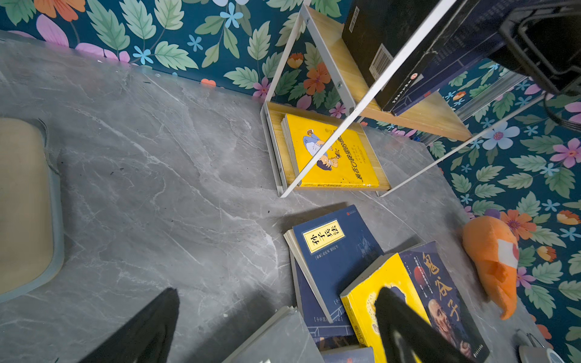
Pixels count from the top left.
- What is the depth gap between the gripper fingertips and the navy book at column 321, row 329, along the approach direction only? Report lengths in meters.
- approx. 0.097 m
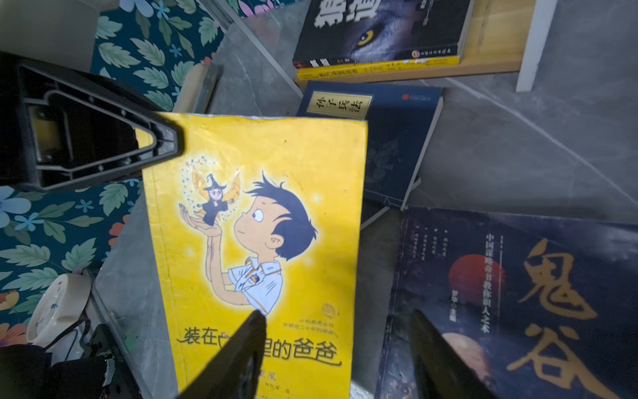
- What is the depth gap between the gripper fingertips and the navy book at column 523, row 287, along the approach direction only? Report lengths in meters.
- approx. 0.051 m
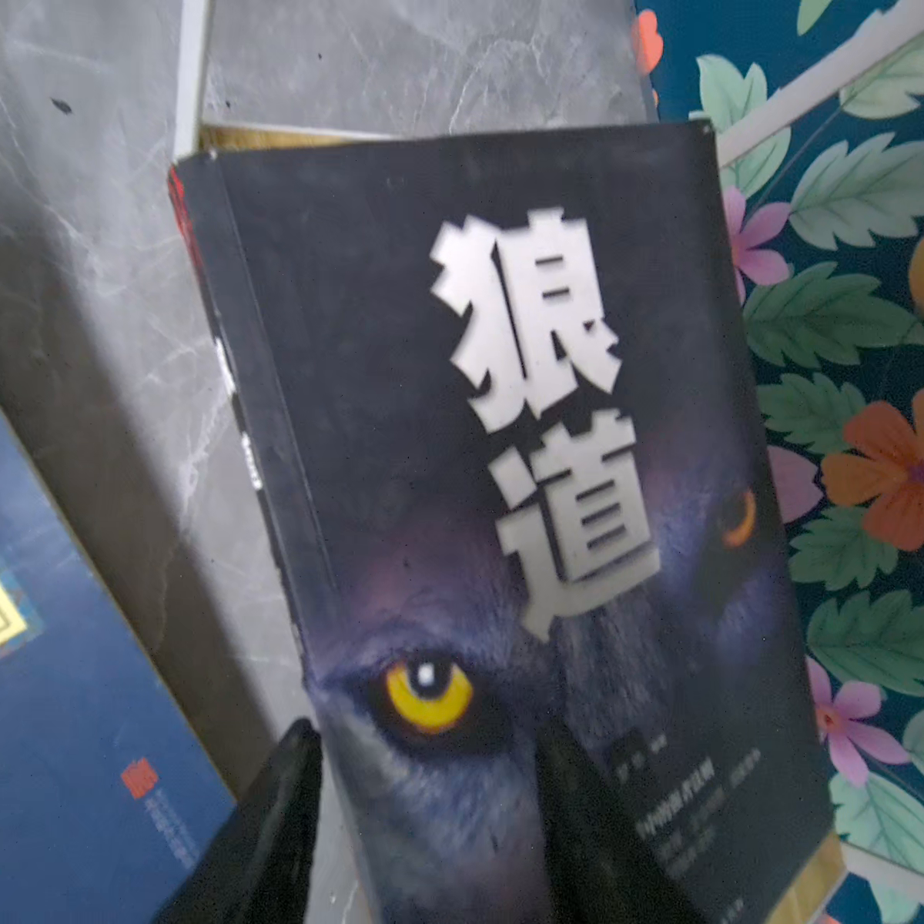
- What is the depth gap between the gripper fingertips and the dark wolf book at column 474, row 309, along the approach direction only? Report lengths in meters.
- approx. 0.059 m
